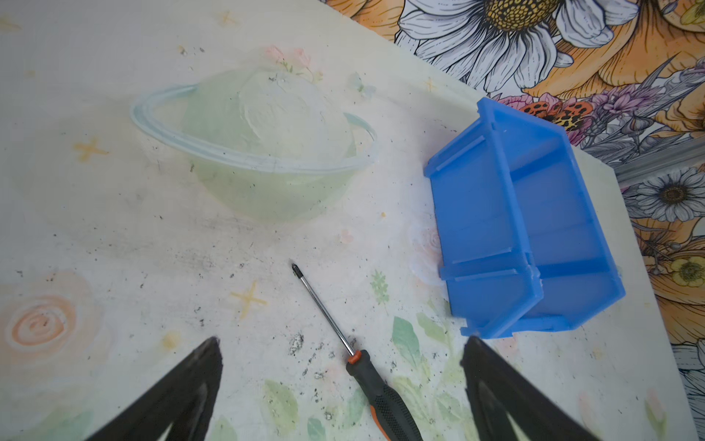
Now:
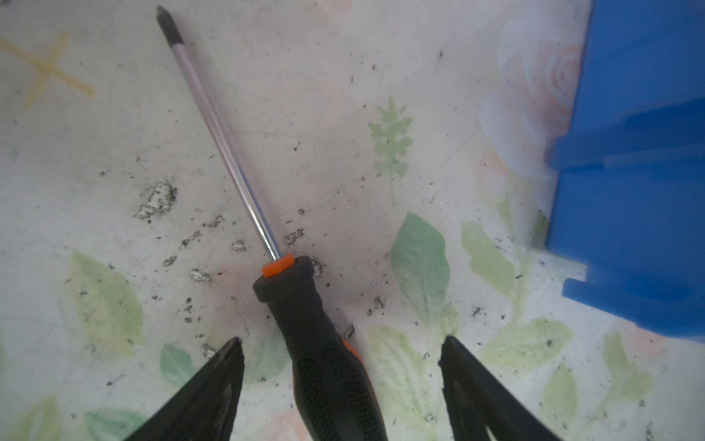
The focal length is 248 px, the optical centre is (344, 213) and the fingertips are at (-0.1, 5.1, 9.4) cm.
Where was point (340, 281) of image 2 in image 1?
[375, 358]
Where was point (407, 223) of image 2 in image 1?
[395, 321]
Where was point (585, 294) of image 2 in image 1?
[469, 332]
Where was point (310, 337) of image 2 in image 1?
[375, 385]
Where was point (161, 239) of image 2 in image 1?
[300, 362]
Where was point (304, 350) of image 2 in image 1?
[374, 393]
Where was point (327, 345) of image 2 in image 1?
[384, 386]
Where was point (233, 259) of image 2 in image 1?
[330, 362]
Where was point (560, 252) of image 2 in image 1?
[457, 315]
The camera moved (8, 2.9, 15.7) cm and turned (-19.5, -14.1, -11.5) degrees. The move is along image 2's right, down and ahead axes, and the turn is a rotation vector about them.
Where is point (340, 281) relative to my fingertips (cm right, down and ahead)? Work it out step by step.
In image 1: (375, 358)
Lens distortion: small
Without the rotation = (375, 358) rotated by (19.5, 14.1, 11.5) degrees = (412, 273)
Parallax in x = 412 - 340 = 72 px
Pixels from centre = 412 - 344 = 68 px
Depth = (focal length * move right - pixels from centre * move ahead) / parallax = (248 * 8 - 68 * 15.7) / 72 = (1984 - 1067.6) / 72 = 916.4 / 72 = 12.7 cm
Right of the camera ~ -0.2 cm
Down from the camera ~ 3.2 cm
Offset = (right, down, depth) - fingertips = (-0.2, 3.2, 12.7) - (-0.1, 5.1, 9.4) = (-0.1, -1.9, 3.3) cm
Between the fingers? no
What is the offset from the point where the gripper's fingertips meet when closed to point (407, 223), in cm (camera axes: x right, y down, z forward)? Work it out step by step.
In image 1: (395, 321)
Lens distortion: small, but non-square pixels can throw off triangulation
Estimated depth ~ 12.3 cm
Right of the camera = (x - centre x) * depth / focal length = (407 - 344) * 12.3 / 248 = 3.1 cm
Down from the camera = (y - centre y) * depth / focal length = (223 - 213) * 12.3 / 248 = 0.5 cm
Offset = (right, down, depth) - fingertips = (3.1, 0.5, 12.3) - (-0.1, 5.1, 9.4) = (3.2, -4.6, 2.9) cm
Between the fingers? no
